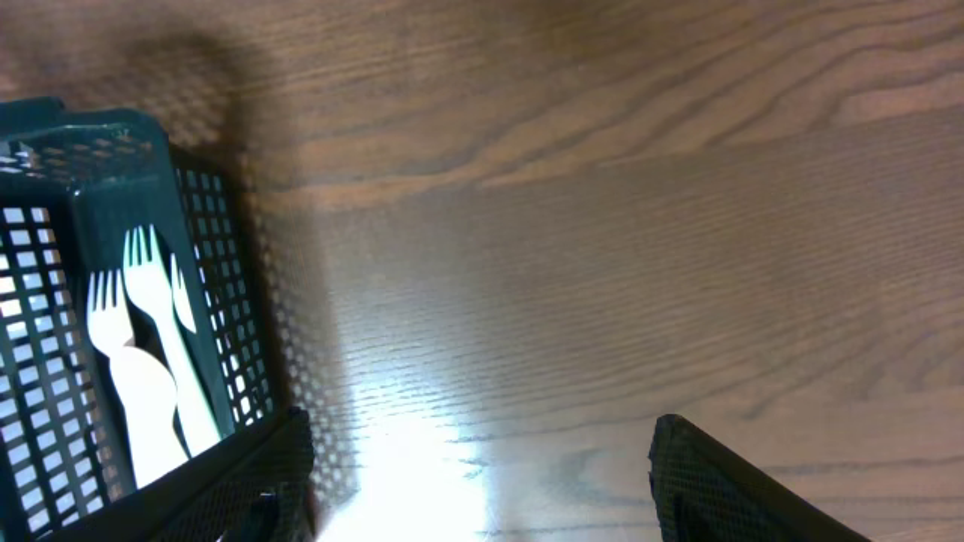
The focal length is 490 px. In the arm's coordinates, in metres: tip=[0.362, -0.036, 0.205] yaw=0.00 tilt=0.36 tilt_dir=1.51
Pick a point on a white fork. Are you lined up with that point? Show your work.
White fork: at (139, 374)
Spot straight below the gripper: (471, 299)
Offset right in the image ≈ -0.204 m
Offset up in the image ≈ -0.045 m
Image right, in the arm's axes = (cos(yaw), sin(yaw)) = (cos(0.00), sin(0.00)) = (1.000, 0.000)
Image up, in the arm's axes = (-sin(yaw), cos(yaw)) = (0.000, 1.000)
Move = offset right * image right + offset up * image up = -0.204 * (1.000, 0.000) + (-0.045) * (0.000, 1.000) = (-0.204, -0.045) m
Goal = tip + move = (0.362, -0.036) + (-0.204, -0.045) = (0.158, -0.081) m
Distance to move = sqrt((-0.204)^2 + (-0.045)^2) = 0.209 m
Lined up (within 0.02 m)? 0.209 >= 0.02, so no
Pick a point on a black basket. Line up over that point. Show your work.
Black basket: at (95, 178)
Spot straight below the gripper: (471, 299)
Offset right in the image ≈ -0.223 m
Offset up in the image ≈ 0.074 m
Image right, in the arm's axes = (cos(yaw), sin(yaw)) = (cos(0.00), sin(0.00)) = (1.000, 0.000)
Image up, in the arm's axes = (-sin(yaw), cos(yaw)) = (0.000, 1.000)
Move = offset right * image right + offset up * image up = -0.223 * (1.000, 0.000) + 0.074 * (0.000, 1.000) = (-0.223, 0.074) m
Goal = tip + move = (0.362, -0.036) + (-0.223, 0.074) = (0.139, 0.038) m
Distance to move = sqrt((-0.223)^2 + 0.074^2) = 0.235 m
Lined up before the move (within 0.02 m)? 0.235 >= 0.02, so no
